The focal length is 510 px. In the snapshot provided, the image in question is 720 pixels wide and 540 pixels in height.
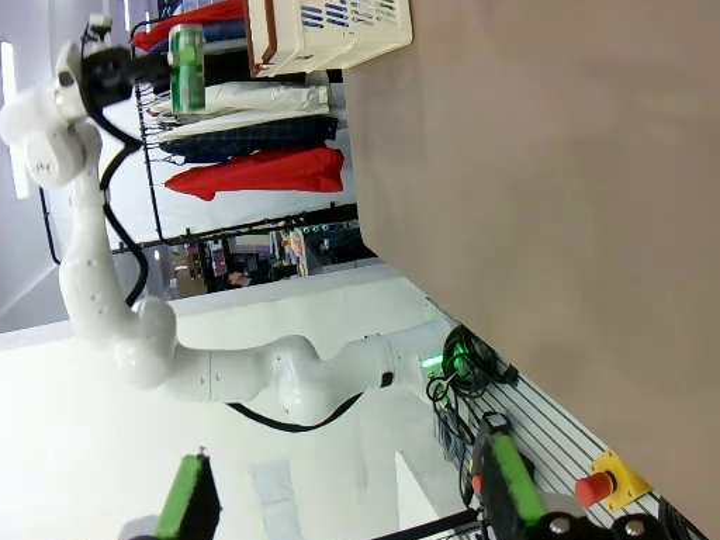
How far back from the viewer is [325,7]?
64.0 cm

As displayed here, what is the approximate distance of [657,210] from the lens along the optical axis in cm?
32.7

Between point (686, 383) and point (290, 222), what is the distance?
2797 millimetres

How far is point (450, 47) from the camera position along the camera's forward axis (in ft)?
1.920

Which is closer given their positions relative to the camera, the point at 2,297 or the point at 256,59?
the point at 256,59

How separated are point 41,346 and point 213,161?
1092 millimetres

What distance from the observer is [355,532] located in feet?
8.262

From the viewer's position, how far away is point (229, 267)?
5.213 meters

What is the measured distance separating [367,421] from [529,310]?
1.982 meters

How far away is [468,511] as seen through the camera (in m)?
0.772

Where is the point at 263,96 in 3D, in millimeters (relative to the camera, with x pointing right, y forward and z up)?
(-375, 1883, 683)

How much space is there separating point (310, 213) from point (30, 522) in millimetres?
2394

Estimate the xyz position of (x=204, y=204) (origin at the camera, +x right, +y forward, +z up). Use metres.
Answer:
(-0.856, 2.694, 0.367)

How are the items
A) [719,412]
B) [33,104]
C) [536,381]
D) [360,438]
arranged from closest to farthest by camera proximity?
[719,412]
[536,381]
[33,104]
[360,438]

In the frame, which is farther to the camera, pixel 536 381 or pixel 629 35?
pixel 536 381

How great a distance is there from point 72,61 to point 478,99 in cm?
56.7

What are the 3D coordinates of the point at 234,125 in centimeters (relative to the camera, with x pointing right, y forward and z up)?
(-50.7, 195.4, 58.7)

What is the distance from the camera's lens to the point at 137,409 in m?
2.015

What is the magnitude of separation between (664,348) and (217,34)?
1931mm

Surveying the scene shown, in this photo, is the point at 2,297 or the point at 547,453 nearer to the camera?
the point at 547,453

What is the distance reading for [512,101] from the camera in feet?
1.592

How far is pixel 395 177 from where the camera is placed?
0.880 m

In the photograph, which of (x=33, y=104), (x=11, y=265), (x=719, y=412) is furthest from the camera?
(x=11, y=265)
